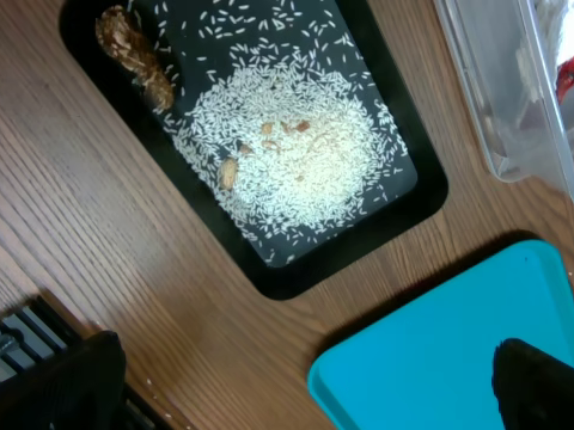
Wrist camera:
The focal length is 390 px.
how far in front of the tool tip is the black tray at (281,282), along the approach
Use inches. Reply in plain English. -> Along where the gripper points, the separation between its tips and the black tray at (281,282) is 9.0in.
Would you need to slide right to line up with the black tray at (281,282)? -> No
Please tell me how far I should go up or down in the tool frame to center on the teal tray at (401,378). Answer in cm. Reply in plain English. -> The up/down offset of the teal tray at (401,378) from the tool axis, in the gripper's own frame, is 29.7cm down.
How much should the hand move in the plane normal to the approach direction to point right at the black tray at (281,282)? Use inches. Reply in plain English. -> The sideways and vertical offset from the gripper's axis to the black tray at (281,282) is 1.1in left and 5.7in down.
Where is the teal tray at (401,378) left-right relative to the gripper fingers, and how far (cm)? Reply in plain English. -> Measured sideways from the fingers, the position of the teal tray at (401,378) is 10.4cm right.
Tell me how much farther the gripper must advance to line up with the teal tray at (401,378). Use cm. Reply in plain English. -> Counting only the direction the gripper points, the teal tray at (401,378) is ahead of the jaw tips by 25.3cm.
